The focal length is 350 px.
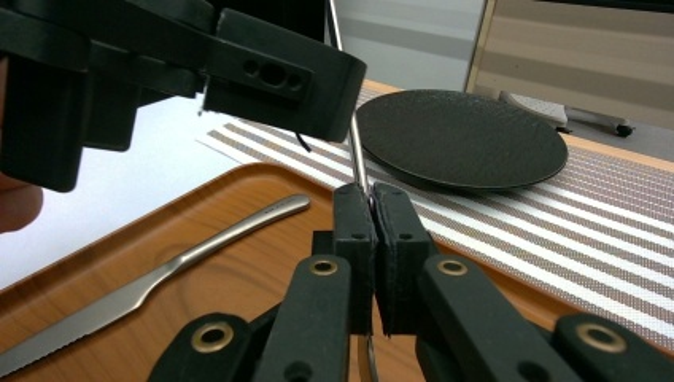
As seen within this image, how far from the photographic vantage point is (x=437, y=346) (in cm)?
6.5

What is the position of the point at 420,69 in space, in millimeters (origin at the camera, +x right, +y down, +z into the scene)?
(355, -511, 1455)

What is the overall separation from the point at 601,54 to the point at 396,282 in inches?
56.48

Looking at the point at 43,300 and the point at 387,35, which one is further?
the point at 387,35

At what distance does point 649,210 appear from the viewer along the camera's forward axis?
28.7 centimetres

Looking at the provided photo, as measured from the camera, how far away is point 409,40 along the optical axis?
1424mm

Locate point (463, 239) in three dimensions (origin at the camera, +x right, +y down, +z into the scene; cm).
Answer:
(9.4, 3.6, 25.4)

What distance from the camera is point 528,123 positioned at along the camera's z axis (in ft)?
1.215

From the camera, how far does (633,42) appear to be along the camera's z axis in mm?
1064

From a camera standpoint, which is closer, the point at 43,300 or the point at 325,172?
the point at 43,300

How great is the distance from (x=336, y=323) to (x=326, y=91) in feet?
0.190

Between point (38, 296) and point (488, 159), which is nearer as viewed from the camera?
point (38, 296)

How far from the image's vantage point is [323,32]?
146.7 centimetres

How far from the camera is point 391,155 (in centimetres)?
32.4

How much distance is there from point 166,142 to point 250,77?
0.325 m

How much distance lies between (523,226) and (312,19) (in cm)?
136.4

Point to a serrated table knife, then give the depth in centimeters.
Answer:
(159, 269), 21.7 centimeters

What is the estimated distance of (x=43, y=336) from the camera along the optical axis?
0.590 feet
